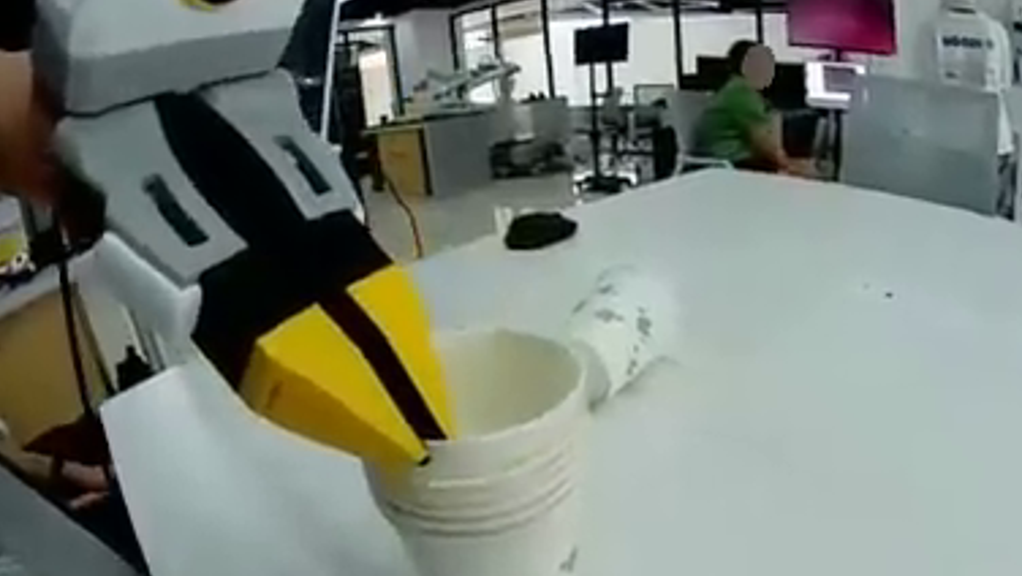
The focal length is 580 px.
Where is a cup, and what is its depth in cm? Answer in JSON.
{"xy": [626, 327], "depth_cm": 35.2}
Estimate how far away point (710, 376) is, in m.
0.39
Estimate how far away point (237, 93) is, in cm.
14.4
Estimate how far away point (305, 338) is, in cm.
12.4
